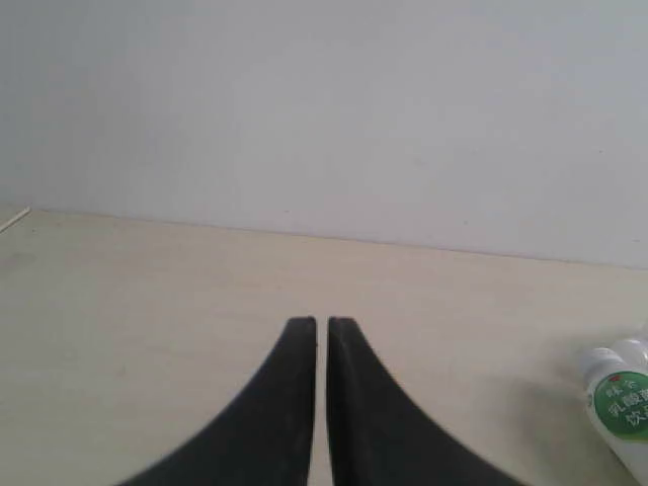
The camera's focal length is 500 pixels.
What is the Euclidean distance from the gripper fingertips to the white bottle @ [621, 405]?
34.0 cm

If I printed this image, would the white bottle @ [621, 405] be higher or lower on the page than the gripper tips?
lower

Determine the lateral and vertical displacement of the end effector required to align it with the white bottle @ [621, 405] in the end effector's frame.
21.4 cm to the right, 18.1 cm down

